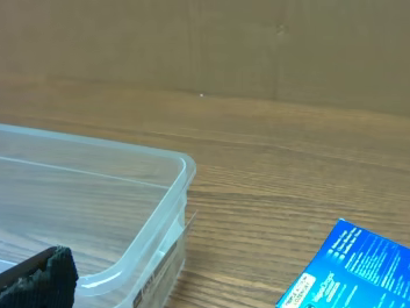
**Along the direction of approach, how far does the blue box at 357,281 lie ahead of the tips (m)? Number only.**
0.134

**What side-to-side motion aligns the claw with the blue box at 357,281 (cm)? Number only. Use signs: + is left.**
-7.9

